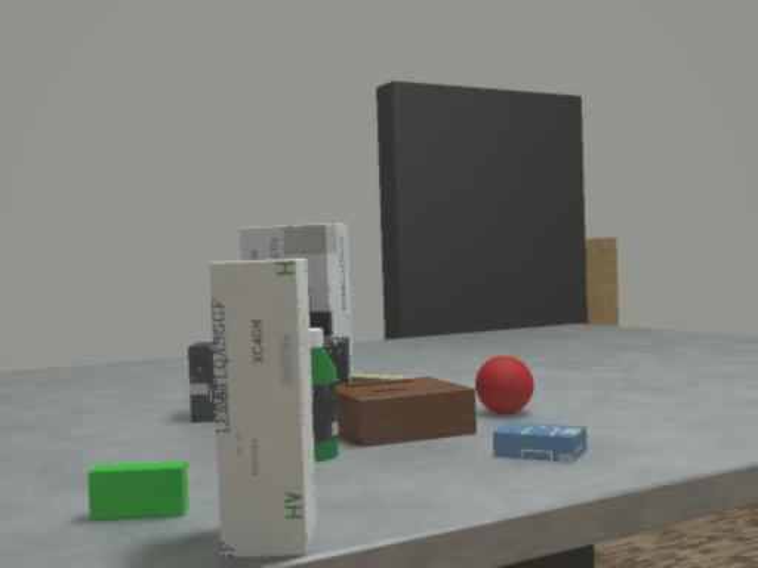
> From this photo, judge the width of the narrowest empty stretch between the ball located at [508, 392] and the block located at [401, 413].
4.2 centimetres
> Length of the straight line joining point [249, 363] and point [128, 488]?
14.4 centimetres
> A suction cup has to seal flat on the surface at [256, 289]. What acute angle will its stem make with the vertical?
90°
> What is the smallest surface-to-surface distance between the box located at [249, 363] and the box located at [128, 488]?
4.3 centimetres
